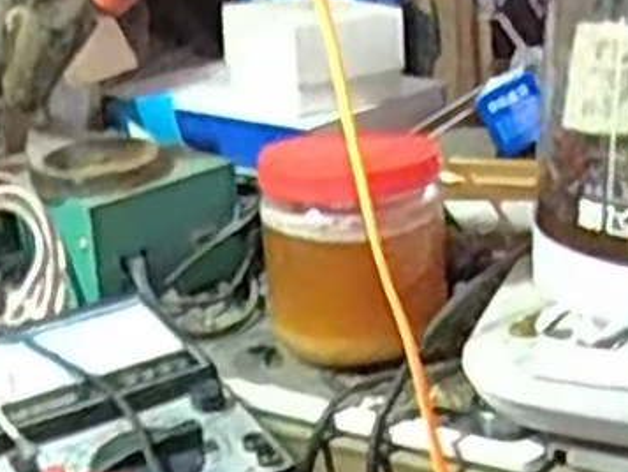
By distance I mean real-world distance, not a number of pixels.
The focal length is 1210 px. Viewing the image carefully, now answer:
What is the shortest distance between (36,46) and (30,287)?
5.27 inches

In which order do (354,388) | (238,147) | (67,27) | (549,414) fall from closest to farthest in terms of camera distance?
(549,414)
(354,388)
(67,27)
(238,147)

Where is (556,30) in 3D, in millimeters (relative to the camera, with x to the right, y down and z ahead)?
(118, -100, 585)

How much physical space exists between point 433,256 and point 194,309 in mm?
155

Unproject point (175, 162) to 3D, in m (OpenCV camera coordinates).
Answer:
(-0.082, -0.043, 0.719)

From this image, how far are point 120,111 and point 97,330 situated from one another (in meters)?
0.301

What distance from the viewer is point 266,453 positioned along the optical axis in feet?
1.675

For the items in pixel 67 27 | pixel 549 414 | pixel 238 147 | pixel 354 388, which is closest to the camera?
pixel 549 414

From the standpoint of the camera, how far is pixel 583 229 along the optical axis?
56.9 centimetres

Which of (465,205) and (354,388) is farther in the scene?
(465,205)

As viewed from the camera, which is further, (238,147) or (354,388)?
(238,147)

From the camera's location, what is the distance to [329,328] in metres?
0.617

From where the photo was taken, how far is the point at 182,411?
533mm

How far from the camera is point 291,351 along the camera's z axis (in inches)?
24.95

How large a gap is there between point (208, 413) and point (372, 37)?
0.362m

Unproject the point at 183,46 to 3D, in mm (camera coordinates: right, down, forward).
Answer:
(-121, -176, 1134)

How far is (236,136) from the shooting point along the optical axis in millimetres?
814

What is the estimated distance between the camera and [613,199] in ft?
1.812

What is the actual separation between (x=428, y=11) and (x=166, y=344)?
0.602 meters

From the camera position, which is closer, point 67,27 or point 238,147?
point 67,27

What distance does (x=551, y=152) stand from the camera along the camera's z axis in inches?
24.26

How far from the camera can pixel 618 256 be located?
1.836 feet

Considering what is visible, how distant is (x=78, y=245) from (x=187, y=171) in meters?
0.079
